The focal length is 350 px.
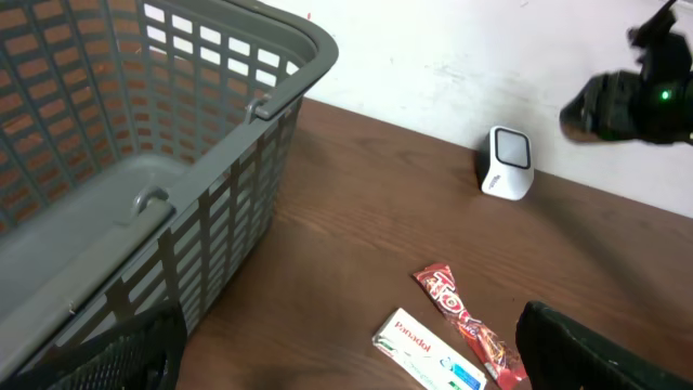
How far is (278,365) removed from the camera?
15.06 inches

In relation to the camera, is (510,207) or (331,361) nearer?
(331,361)

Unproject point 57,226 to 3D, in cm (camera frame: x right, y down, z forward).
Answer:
(-34.4, 3.7, 41.0)

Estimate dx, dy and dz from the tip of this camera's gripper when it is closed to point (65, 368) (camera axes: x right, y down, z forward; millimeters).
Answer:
(-49, -3, -34)

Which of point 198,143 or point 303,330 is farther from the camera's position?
point 198,143

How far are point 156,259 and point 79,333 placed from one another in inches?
2.12

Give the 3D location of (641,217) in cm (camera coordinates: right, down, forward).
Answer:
(62.1, 4.7, 73.9)

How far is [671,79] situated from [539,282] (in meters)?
0.328

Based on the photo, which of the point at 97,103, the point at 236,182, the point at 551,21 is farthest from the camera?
the point at 551,21

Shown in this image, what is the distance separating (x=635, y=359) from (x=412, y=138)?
70.2 centimetres

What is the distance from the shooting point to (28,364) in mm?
116

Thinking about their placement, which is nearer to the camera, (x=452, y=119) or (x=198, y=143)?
(x=198, y=143)

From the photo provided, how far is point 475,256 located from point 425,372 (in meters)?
0.227

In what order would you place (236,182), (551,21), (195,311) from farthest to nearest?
(551,21)
(195,311)
(236,182)

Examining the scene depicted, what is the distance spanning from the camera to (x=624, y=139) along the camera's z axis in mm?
393

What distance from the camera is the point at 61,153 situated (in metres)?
0.396

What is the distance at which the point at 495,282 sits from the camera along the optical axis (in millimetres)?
530

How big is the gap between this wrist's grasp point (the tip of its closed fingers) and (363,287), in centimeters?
38.9

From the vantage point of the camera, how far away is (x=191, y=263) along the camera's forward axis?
0.261m

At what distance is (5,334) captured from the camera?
11.4 centimetres

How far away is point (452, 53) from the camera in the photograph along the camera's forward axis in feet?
2.128

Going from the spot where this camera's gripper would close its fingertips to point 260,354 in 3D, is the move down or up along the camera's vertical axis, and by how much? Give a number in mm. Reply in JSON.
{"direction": "down", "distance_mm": 142}

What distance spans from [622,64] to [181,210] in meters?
0.749

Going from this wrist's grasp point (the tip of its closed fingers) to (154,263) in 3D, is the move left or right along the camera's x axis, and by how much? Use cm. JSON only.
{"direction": "left", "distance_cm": 11.5}

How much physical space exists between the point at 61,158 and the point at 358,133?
0.476 m

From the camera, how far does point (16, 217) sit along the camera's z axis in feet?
1.247

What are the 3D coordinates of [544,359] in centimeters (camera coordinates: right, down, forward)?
(4.7, 3.9, 8.4)
